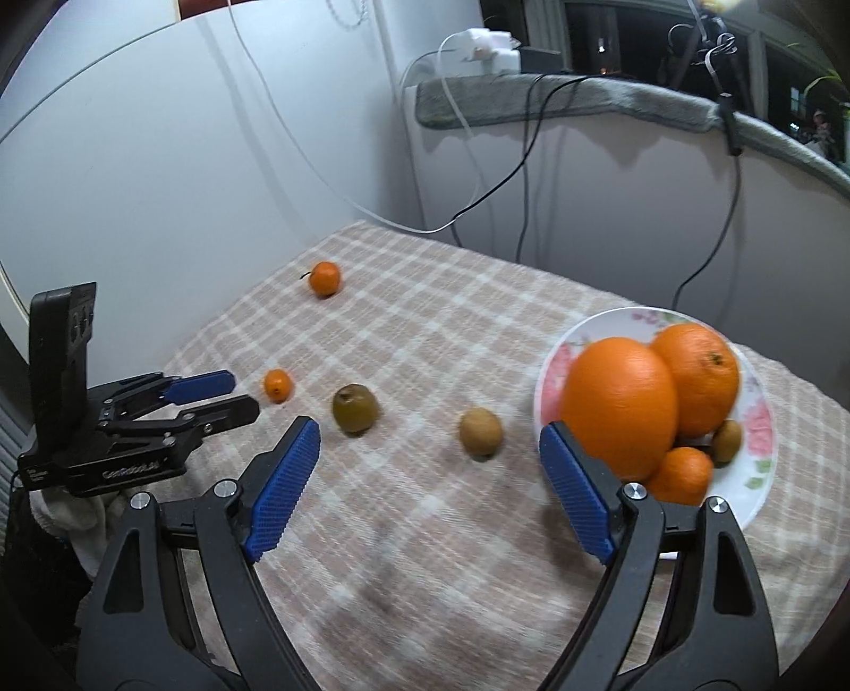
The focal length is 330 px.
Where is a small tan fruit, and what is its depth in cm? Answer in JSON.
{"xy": [479, 430], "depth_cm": 18.2}
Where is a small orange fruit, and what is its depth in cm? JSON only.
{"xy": [700, 361], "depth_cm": 13.5}
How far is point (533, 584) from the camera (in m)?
0.13
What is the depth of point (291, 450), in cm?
9.0
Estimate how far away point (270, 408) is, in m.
0.24
